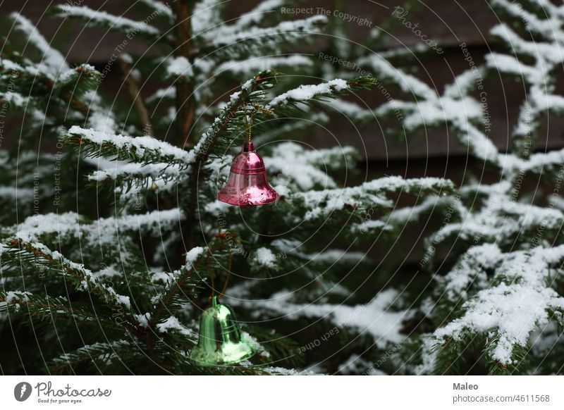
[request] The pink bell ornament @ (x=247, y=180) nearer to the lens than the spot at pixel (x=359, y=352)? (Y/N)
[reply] Y
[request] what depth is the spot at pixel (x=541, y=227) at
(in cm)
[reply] 74.5
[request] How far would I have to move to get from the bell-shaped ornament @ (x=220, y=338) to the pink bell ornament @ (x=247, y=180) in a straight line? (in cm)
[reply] 11.9
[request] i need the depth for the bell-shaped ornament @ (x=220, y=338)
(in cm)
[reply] 59.5
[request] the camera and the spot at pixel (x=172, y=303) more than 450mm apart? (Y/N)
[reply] Y
